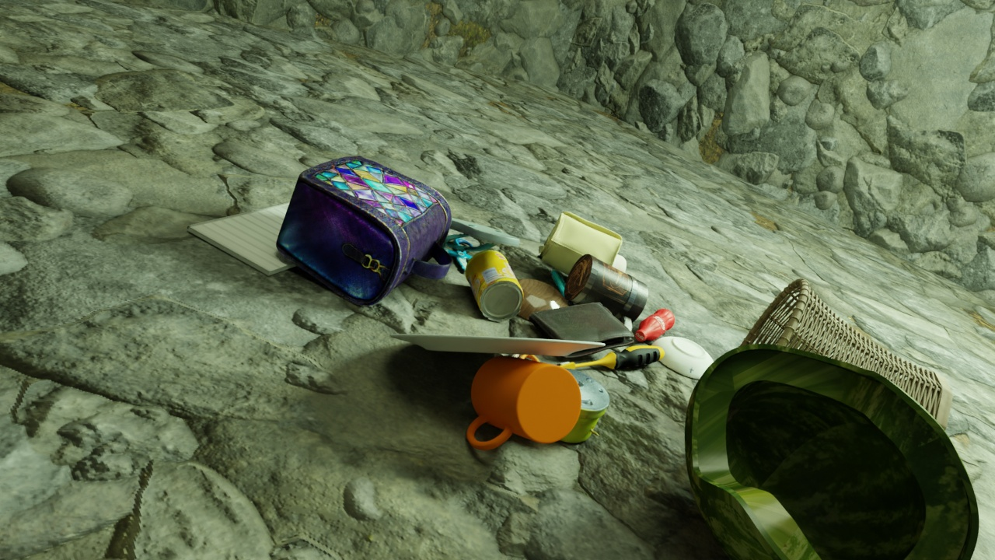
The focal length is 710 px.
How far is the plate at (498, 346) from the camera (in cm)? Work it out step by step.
Endpoints: (401, 340), (604, 347)
Actual size ≈ 23.1 cm
Apparent size = √((604 - 401)² + (347 - 340)²) = 203 px
Distance = focal length × actual size / apparent size = 710 × 23.1 / 203 = 80.8 cm
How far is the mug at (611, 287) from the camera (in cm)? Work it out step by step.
Endpoints: (568, 272), (642, 311)
Actual size ≈ 13.0 cm
Apparent size = √((642 - 568)² + (311 - 272)²) = 84 px
Distance = focal length × actual size / apparent size = 710 × 13.0 / 84 = 109.9 cm
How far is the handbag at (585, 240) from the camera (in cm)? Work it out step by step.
Endpoints: (549, 234), (612, 264)
Actual size ≈ 11.9 cm
Apparent size = √((612 - 549)² + (264 - 234)²) = 70 px
Distance = focal length × actual size / apparent size = 710 × 11.9 / 70 = 120.7 cm
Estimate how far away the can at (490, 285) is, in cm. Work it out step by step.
Endpoints: (480, 251), (509, 319)
Actual size ≈ 10.7 cm
Apparent size = √((509 - 480)² + (319 - 251)²) = 74 px
Distance = focal length × actual size / apparent size = 710 × 10.7 / 74 = 102.7 cm
